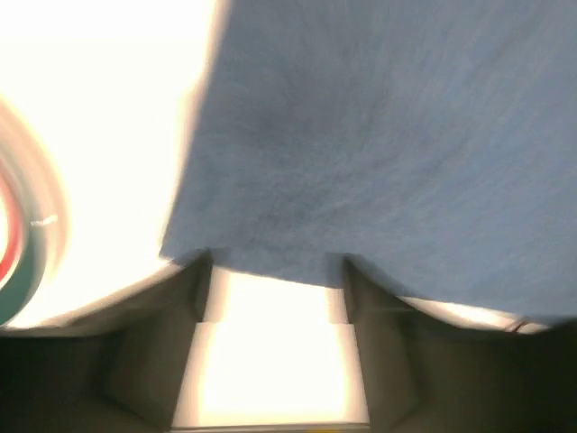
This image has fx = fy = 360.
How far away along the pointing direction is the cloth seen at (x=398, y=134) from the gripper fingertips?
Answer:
0.106 metres from the fingertips.
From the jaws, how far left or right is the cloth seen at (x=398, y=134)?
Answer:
About 0.076 metres to the right.
